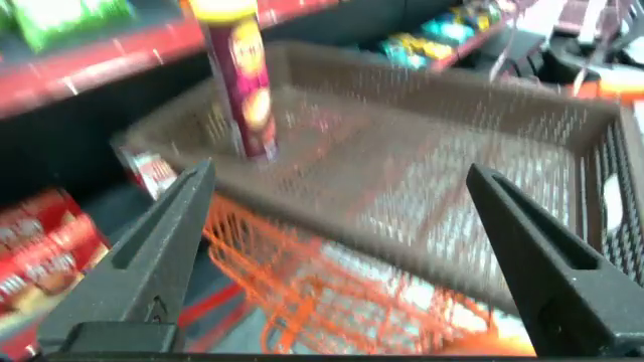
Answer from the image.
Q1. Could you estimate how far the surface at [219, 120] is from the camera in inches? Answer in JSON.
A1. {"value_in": 20.0}

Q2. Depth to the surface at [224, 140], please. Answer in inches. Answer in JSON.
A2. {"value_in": 19.6}

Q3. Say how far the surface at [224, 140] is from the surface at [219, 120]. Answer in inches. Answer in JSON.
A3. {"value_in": 1.4}

